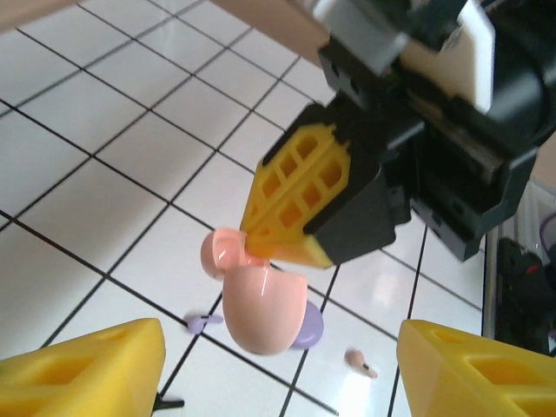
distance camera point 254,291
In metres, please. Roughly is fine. 0.12 metres
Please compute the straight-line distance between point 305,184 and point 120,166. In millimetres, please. 302 millimetres
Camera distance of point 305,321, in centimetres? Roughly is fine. 34 centimetres
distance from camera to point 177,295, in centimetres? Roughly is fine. 33 centimetres
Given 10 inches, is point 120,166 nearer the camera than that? No
